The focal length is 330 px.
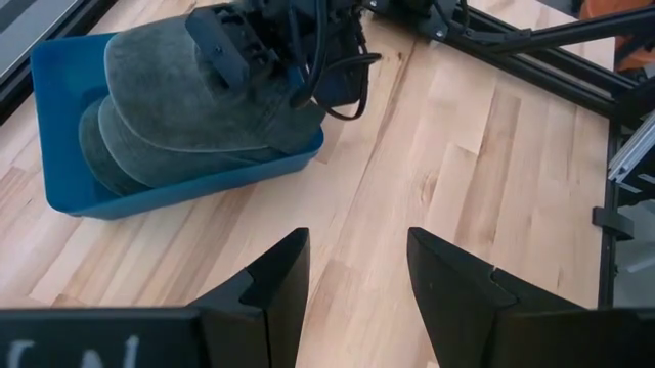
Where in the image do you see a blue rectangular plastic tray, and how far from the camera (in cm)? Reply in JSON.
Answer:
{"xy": [194, 184], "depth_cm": 31.8}

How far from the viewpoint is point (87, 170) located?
0.344 m

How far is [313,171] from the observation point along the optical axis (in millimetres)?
403

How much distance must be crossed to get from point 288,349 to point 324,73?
22.9cm

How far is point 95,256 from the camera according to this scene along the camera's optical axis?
33.0cm

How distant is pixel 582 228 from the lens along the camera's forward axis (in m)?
0.444

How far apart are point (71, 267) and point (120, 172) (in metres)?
0.104

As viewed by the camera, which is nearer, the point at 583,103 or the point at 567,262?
the point at 567,262

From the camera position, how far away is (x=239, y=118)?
303 mm

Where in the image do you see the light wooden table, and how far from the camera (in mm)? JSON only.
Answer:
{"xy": [449, 153], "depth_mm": 446}

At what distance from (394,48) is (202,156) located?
330mm

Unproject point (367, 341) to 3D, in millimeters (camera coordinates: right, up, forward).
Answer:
(40, -164, 349)

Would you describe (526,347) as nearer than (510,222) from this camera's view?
Yes

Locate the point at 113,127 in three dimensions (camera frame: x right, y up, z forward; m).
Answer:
(-0.204, 0.057, 0.309)

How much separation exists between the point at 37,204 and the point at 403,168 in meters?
0.407

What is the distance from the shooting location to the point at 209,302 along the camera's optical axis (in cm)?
6.2

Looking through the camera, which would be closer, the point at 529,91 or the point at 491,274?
the point at 491,274

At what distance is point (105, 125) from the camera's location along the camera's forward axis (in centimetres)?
31.4

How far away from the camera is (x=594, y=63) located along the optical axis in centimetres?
52.4
